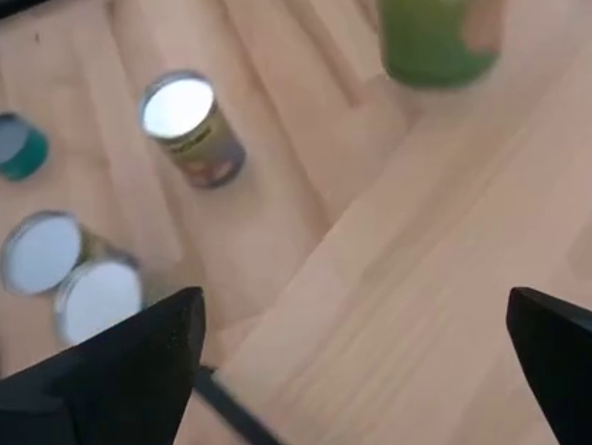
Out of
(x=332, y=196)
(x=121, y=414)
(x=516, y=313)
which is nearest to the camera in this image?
(x=121, y=414)

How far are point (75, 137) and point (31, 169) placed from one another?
0.06 m

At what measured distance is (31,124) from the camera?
529 millimetres

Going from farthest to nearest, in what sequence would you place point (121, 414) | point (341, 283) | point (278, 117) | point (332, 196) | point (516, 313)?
point (278, 117), point (332, 196), point (341, 283), point (516, 313), point (121, 414)

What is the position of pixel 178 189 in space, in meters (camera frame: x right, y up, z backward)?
(-0.118, 0.033, -0.471)

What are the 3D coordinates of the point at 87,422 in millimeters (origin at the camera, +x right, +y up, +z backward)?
(-28, -27, -63)

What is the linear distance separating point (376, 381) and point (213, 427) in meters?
0.20

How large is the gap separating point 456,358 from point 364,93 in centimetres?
32.2

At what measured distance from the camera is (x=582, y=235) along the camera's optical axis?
25.0 centimetres

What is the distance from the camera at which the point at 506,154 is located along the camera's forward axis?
0.28 meters

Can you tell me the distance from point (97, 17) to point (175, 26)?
10.8 cm

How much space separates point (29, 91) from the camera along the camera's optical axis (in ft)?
1.81

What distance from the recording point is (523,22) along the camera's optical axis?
0.31 m

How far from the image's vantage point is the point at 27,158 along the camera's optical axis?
1.619ft

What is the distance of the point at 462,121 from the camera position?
0.946ft

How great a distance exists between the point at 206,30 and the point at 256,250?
28.6 cm

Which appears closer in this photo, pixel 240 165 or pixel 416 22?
pixel 416 22

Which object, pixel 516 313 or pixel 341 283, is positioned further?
pixel 341 283

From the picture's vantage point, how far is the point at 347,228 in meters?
0.27

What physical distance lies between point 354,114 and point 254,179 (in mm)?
123

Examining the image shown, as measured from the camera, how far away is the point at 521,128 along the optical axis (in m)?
0.28

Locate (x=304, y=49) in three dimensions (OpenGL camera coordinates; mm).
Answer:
(10, 194, -516)
